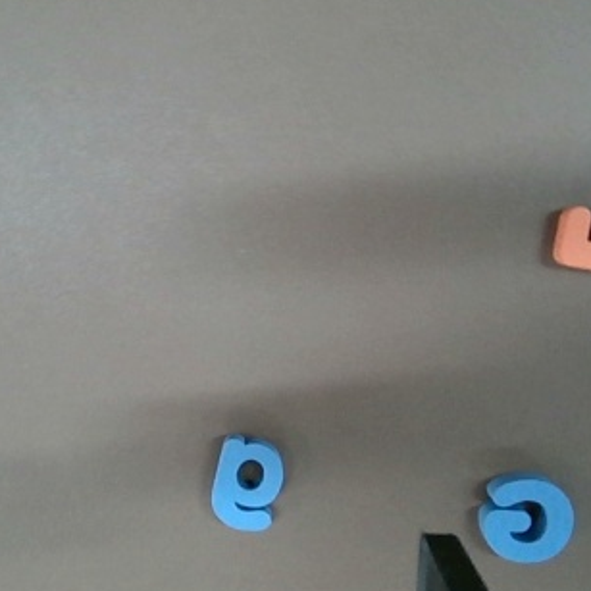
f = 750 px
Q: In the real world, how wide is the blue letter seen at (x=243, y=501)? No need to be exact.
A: I'd estimate 0.02 m.
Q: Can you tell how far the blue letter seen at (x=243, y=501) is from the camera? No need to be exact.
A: About 0.27 m from the camera.
